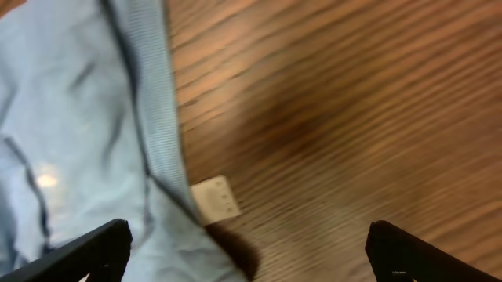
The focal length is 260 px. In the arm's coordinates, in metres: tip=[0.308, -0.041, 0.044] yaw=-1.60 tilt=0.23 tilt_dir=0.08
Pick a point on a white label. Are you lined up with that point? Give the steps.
White label: pixel (213, 196)
Where the gripper would land: (251, 181)
Offset right in the picture ≈ -0.023 m
Offset up in the picture ≈ -0.009 m
Picture right, in the arm's axes = (cos(yaw), sin(yaw)) = (cos(-1.60), sin(-1.60)) = (-0.029, -1.000)
Picture up, in the arm's axes = (-sin(yaw), cos(yaw)) = (1.000, -0.029)
Move = offset right * picture right + offset up * picture up = -0.023 * (-0.029, -1.000) + (-0.009) * (1.000, -0.029) = (-0.008, 0.023) m
Goal = tip + move = (0.308, -0.041) + (-0.008, 0.023) = (0.300, -0.018) m
Length of the move = sqrt((-0.008)^2 + 0.023^2) = 0.024 m
Lined up (within 0.02 m)? 0.024 >= 0.02, so no
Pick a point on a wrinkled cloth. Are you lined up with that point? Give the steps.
Wrinkled cloth: pixel (79, 181)
Where the gripper would land: (251, 181)
Offset right in the picture ≈ -0.093 m
Offset up in the picture ≈ 0.004 m
Picture right, in the arm's axes = (cos(yaw), sin(yaw)) = (cos(-1.60), sin(-1.60)) = (-0.029, -1.000)
Picture up, in the arm's axes = (-sin(yaw), cos(yaw)) = (1.000, -0.029)
Move = offset right * picture right + offset up * picture up = -0.093 * (-0.029, -1.000) + 0.004 * (1.000, -0.029) = (0.007, 0.093) m
Goal = tip + move = (0.308, -0.041) + (0.007, 0.093) = (0.315, 0.052) m
Length of the move = sqrt(0.007^2 + 0.093^2) = 0.093 m
Lined up (within 0.02 m)? 0.093 >= 0.02, so no
